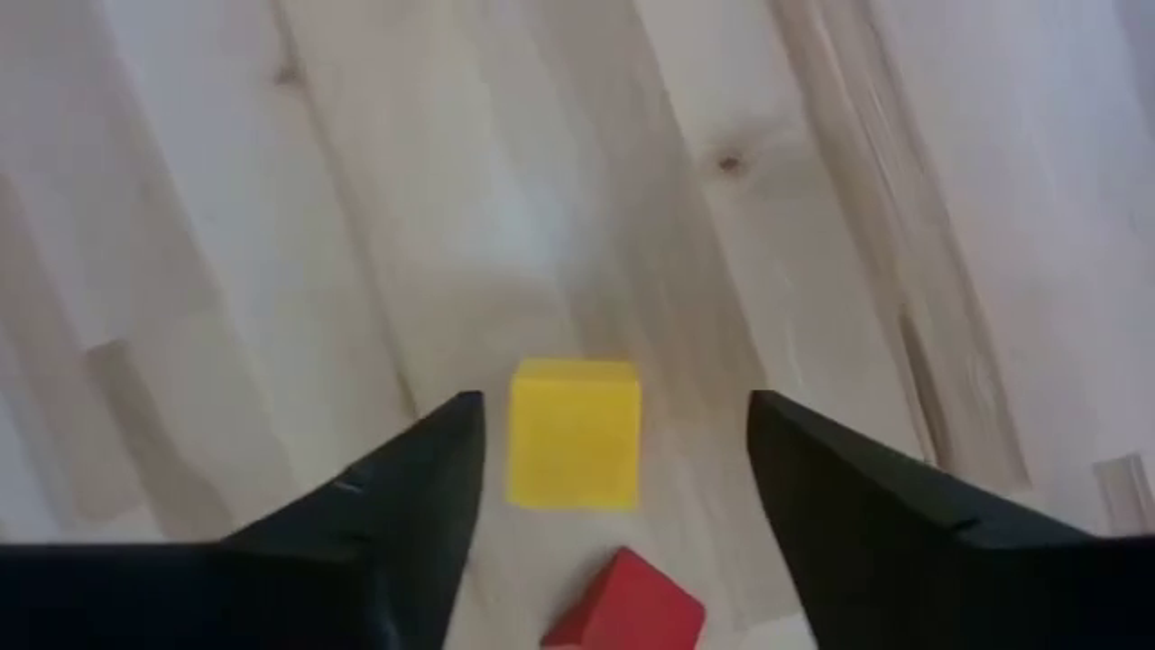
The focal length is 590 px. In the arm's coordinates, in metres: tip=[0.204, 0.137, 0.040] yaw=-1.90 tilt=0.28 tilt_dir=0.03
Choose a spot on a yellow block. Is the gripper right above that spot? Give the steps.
Yellow block: at (576, 434)
Where the gripper would land: (631, 396)
Offset right in the picture ≈ -0.013 m
Offset up in the picture ≈ -0.009 m
Picture right, in the arm's axes = (cos(yaw), sin(yaw)) = (cos(-1.90), sin(-1.90)) = (-0.323, -0.946)
Picture up, in the arm's axes = (-sin(yaw), cos(yaw)) = (0.946, -0.323)
Move = offset right × picture right + offset up × picture up = -0.013 × (-0.323, -0.946) + (-0.009) × (0.946, -0.323) = (-0.004, 0.015) m
New position = tip + move = (0.204, 0.137) + (-0.004, 0.015) = (0.200, 0.152) m
Length of the move = √((-0.004)² + 0.015²) = 0.016 m
Lined up (within 0.02 m)? 0.016 < 0.02, so yes
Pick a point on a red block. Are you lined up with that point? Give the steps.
Red block: at (625, 607)
Where the gripper would land: (631, 396)
Offset right in the picture ≈ -0.002 m
Offset up in the picture ≈ -0.060 m
Picture right, in the arm's axes = (cos(yaw), sin(yaw)) = (cos(-1.90), sin(-1.90)) = (-0.323, -0.946)
Picture up, in the arm's axes = (-sin(yaw), cos(yaw)) = (0.946, -0.323)
Move = offset right × picture right + offset up × picture up = -0.002 × (-0.323, -0.946) + (-0.060) × (0.946, -0.323) = (-0.056, 0.021) m
New position = tip + move = (0.204, 0.137) + (-0.056, 0.021) = (0.148, 0.158) m
Length of the move = √((-0.056)² + 0.021²) = 0.060 m
Lined up (within 0.02 m)? 0.060 ≥ 0.02, so no
